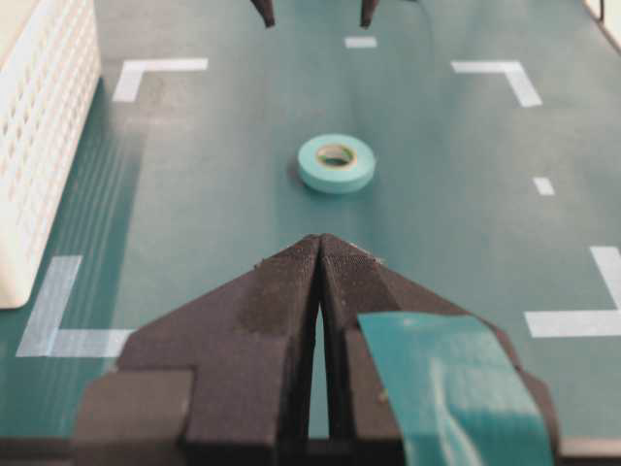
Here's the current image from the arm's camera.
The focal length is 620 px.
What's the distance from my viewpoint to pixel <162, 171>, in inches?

17.1 inches

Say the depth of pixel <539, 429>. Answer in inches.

2.7 inches

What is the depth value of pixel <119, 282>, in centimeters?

36.1 centimeters

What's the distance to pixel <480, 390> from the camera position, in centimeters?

7.4 centimeters

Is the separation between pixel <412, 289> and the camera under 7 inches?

yes

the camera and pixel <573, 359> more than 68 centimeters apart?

no

